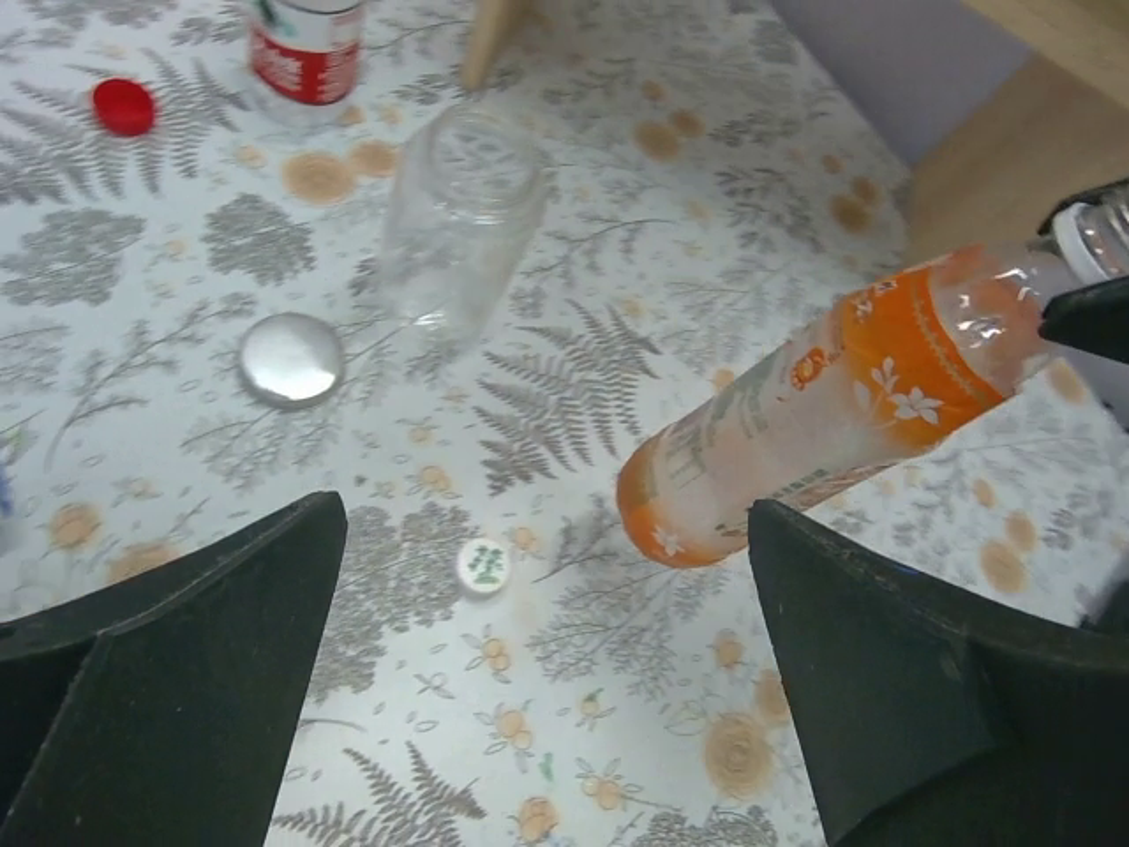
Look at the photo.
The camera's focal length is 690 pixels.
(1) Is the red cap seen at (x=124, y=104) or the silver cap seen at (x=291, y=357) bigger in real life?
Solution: the silver cap
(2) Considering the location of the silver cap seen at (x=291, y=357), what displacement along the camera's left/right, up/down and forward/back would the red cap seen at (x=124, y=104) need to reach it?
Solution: right 10.4 centimetres, down 14.5 centimetres, back 2.3 centimetres
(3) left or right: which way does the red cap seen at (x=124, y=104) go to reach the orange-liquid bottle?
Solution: right
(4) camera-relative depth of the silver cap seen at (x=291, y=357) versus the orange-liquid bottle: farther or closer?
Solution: farther
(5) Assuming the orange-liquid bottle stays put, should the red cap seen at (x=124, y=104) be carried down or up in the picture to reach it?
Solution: down
